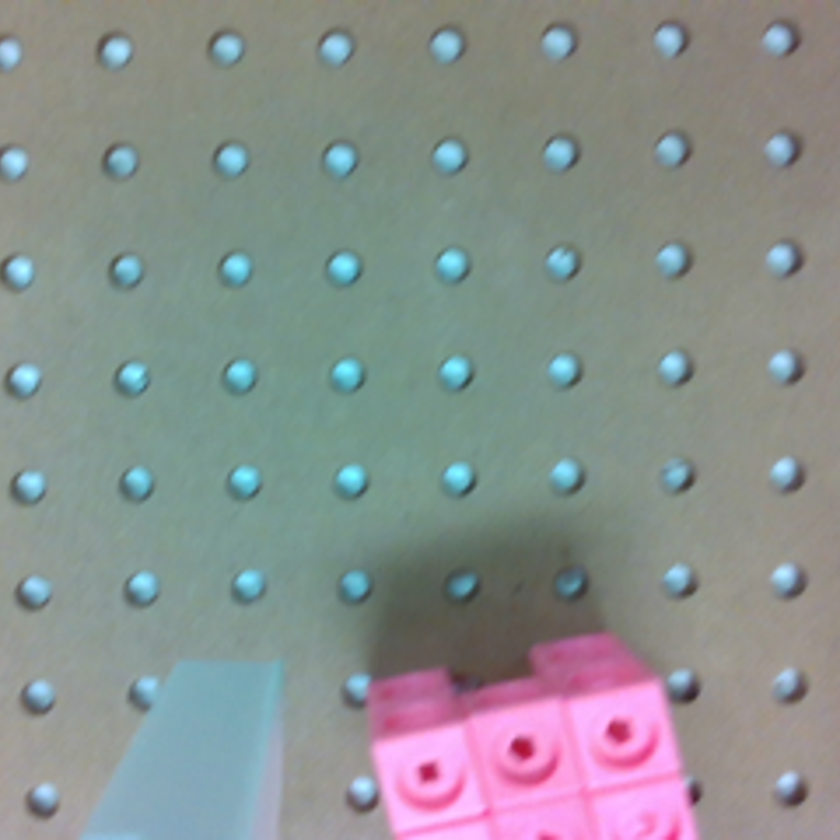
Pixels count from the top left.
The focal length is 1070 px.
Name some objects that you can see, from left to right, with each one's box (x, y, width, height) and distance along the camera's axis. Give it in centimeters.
1. pink plastic block: [371, 696, 115, 140]; 21.5 cm
2. pink plastic block: [469, 679, 112, 133]; 21.5 cm
3. pink plastic block: [528, 634, 116, 45]; 24.0 cm
4. pink plastic block: [564, 662, 118, 129]; 21.4 cm

